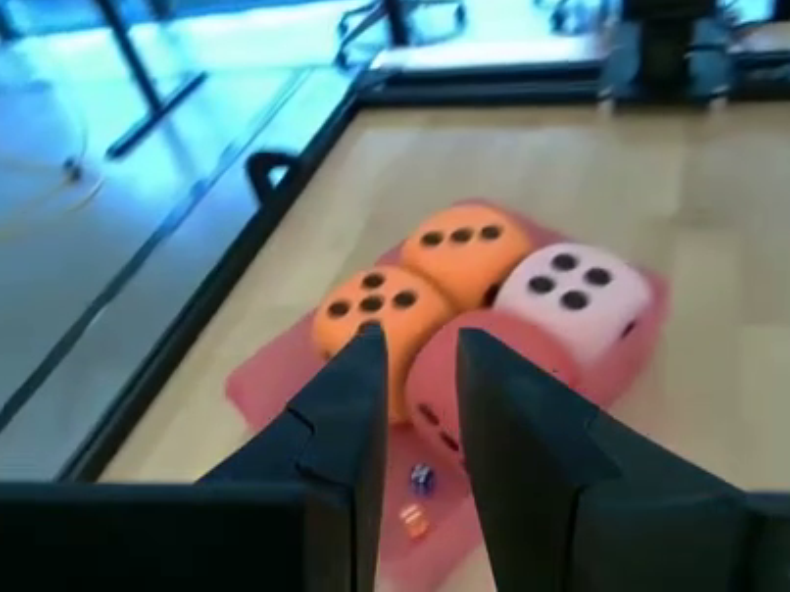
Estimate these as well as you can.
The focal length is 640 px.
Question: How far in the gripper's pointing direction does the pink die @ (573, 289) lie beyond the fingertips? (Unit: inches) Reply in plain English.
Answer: To be level with the pink die @ (573, 289), the gripper must still advance 11in.

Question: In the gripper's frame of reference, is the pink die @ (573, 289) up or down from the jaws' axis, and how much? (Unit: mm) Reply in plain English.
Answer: The gripper's vertical error to the pink die @ (573, 289), expressed in its own frame, is 108mm down.

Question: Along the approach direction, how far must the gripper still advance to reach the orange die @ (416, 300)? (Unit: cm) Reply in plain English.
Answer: The approach depth from the fingertips to the orange die @ (416, 300) is about 30cm.

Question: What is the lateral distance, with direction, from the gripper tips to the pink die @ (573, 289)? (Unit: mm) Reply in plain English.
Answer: The off-center distance of the pink die @ (573, 289) from the gripper centerline is 128mm to the right.

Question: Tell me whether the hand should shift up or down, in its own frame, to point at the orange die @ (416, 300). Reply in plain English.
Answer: To aim directly at the orange die @ (416, 300), the end effector must shift, in its own frame, down.

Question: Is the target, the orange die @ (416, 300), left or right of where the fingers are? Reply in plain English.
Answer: Horizontally, the orange die @ (416, 300) is offset from the gripper to the right.

